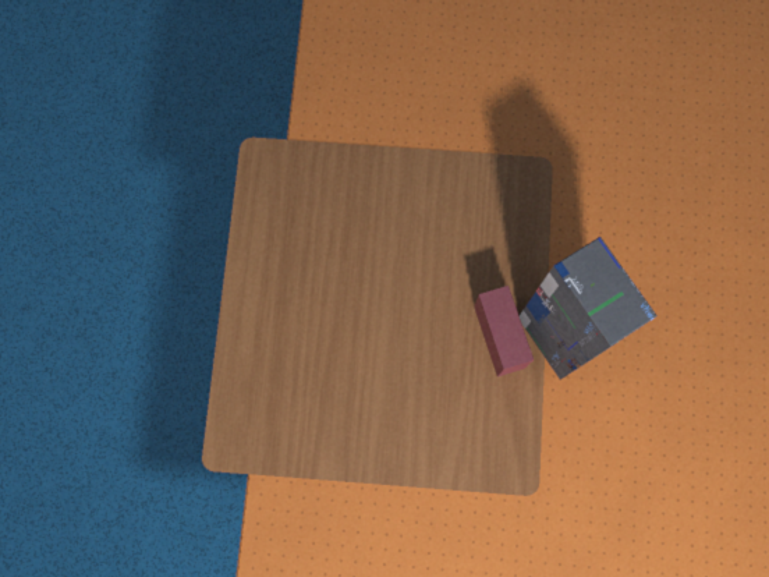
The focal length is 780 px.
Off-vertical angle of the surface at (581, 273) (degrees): 90
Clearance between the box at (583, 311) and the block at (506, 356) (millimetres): 8
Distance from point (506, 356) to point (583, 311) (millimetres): 128
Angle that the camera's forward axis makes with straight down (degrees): 14
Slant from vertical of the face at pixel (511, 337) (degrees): 90
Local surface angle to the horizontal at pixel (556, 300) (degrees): 90
